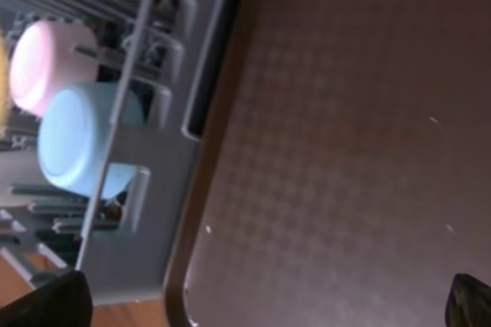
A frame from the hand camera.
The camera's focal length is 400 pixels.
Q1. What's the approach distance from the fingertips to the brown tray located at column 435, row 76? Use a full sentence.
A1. The approach depth from the fingertips to the brown tray located at column 435, row 76 is about 196 millimetres.

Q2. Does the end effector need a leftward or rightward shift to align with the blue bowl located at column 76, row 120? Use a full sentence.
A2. The blue bowl located at column 76, row 120 lies to the gripper's left.

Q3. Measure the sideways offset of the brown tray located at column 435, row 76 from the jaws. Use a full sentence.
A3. Taken left-right from the claw, the brown tray located at column 435, row 76 is located 114 millimetres right.

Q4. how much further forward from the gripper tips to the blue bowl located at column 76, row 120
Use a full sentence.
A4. Depth-wise, along the approach, the blue bowl located at column 76, row 120 lies in front of the fingers by 261 millimetres.

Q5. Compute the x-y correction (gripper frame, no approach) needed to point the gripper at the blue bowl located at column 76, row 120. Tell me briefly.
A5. The gripper should go 167 millimetres left and 43 millimetres down.

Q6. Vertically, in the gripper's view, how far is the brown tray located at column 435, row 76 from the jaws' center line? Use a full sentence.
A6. In the gripper's frame, the brown tray located at column 435, row 76 sits relative to its pointing line, up or down, at 11 millimetres up.

